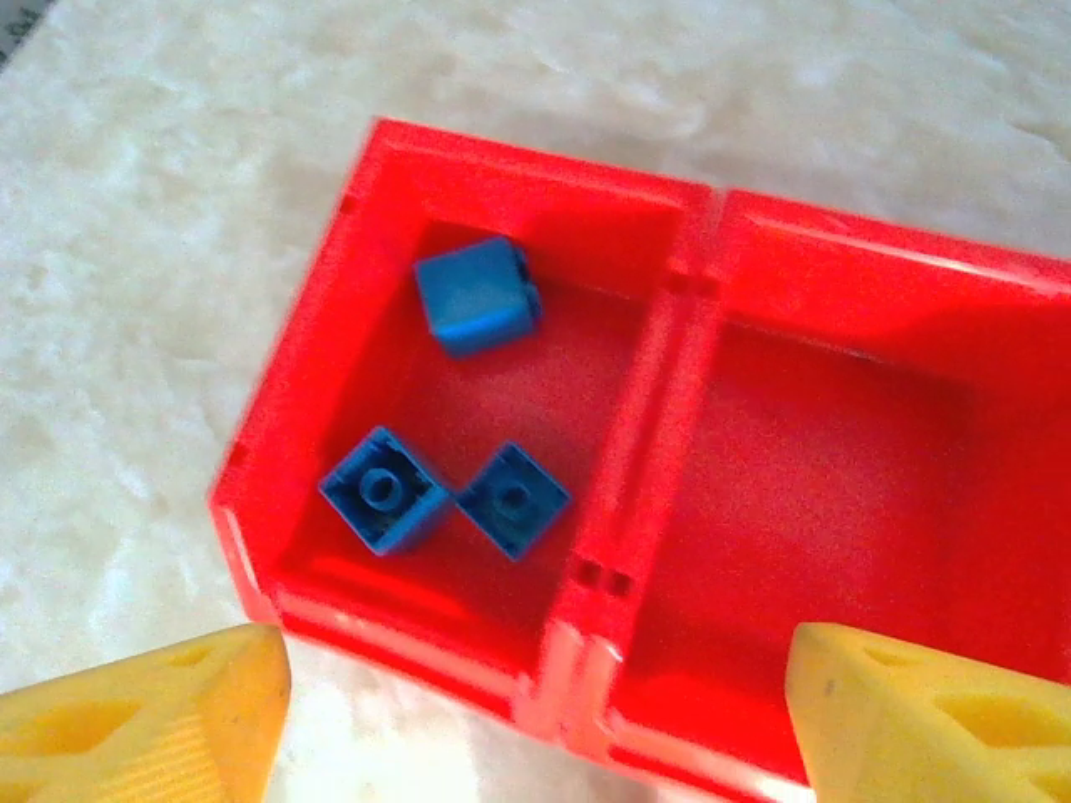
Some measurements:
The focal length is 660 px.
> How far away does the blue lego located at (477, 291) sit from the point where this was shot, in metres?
0.254 meters.
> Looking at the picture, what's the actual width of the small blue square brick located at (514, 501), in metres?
0.032 meters.
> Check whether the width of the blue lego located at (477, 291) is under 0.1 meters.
Yep.
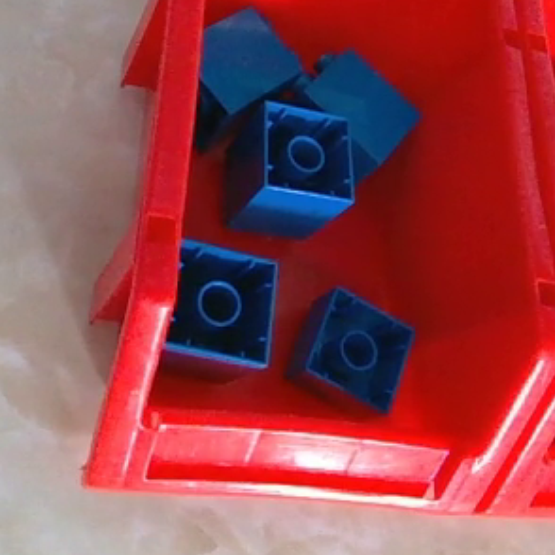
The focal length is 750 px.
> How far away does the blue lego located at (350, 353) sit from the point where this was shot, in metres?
0.248 meters.
